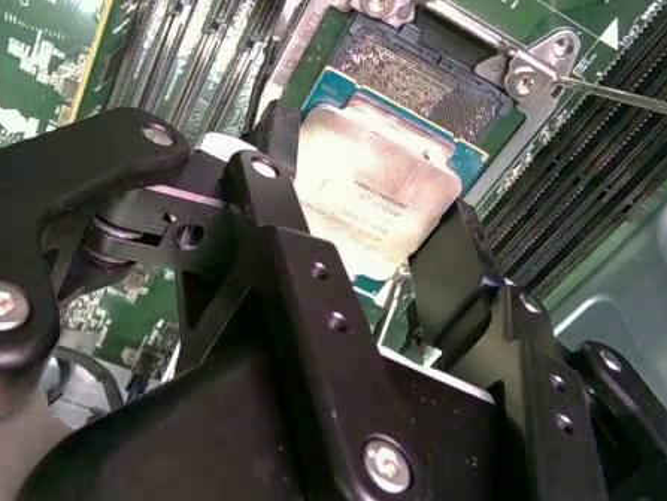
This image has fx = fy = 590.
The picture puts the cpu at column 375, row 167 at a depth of 5.8 inches.
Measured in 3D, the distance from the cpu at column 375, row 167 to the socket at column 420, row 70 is 1.4 inches.
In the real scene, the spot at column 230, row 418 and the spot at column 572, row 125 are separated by 5.6 inches, point to point.
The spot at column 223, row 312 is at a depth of 3.9 inches.
